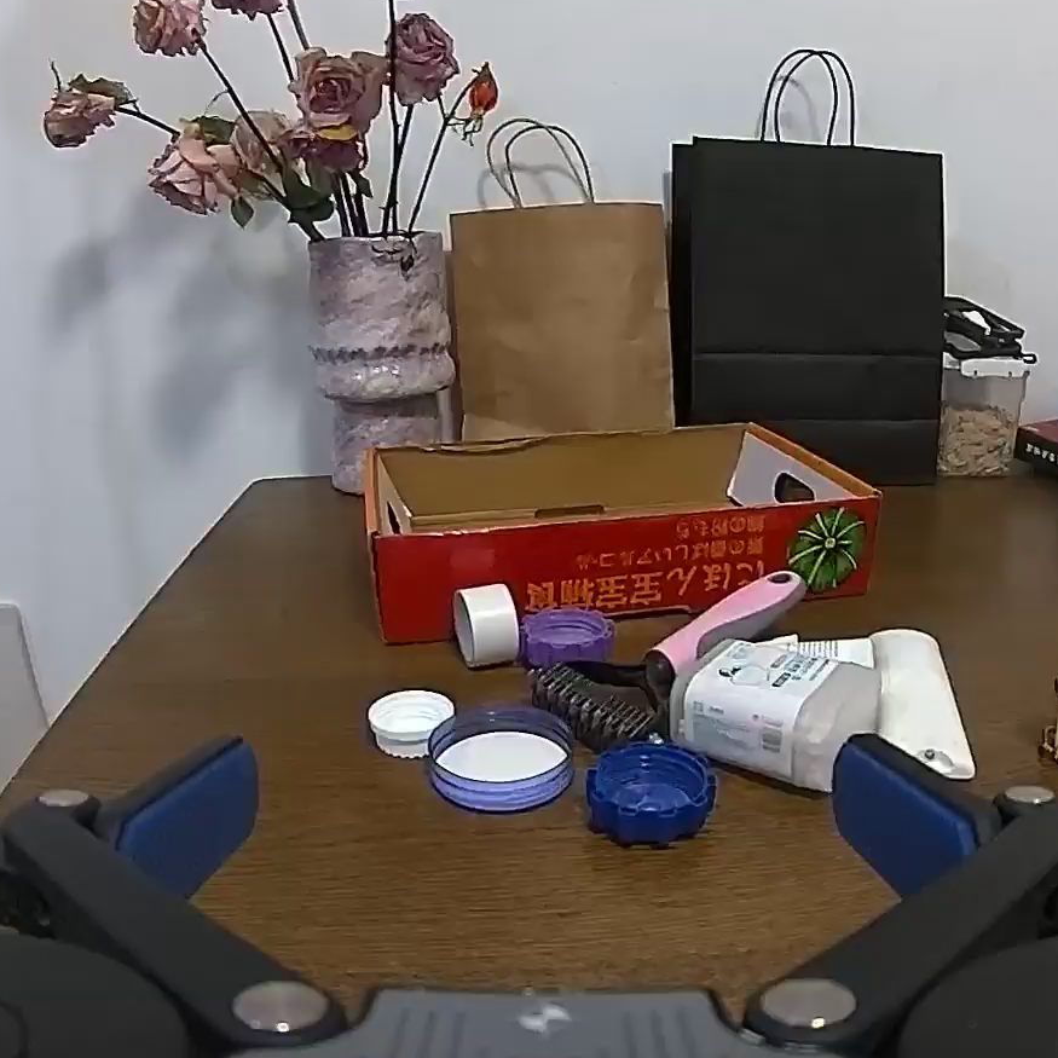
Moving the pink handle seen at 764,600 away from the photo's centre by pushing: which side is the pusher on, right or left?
Left

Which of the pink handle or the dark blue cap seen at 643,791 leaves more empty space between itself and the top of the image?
The dark blue cap

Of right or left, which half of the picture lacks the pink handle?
Left

